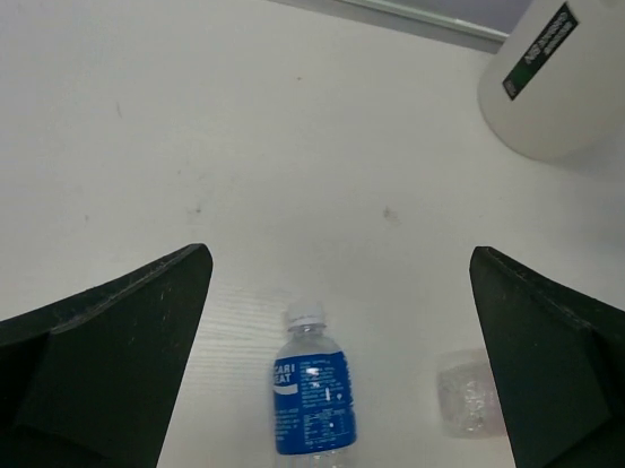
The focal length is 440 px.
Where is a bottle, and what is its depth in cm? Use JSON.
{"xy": [314, 429], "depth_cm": 31.8}
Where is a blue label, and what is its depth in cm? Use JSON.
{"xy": [312, 389], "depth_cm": 32.8}
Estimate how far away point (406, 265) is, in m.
0.45
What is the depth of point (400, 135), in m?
0.51
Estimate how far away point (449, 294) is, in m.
0.45
